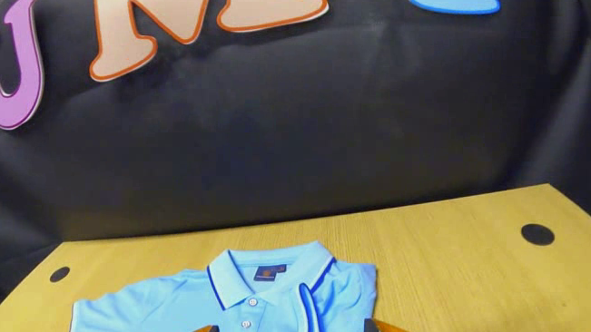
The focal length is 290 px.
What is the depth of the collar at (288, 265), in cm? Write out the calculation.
Actual size ≈ 16.8 cm
Edge pixels: (210, 282), (332, 256)
Apparent size = √((332 − 210)² + (282 − 256)²) = 125 px
Depth = focal length × actual size ÷ apparent size = 290 × 16.8 ÷ 125 = 39.0 cm
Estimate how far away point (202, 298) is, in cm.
34.5
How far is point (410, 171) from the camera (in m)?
0.426
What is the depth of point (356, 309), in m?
0.281
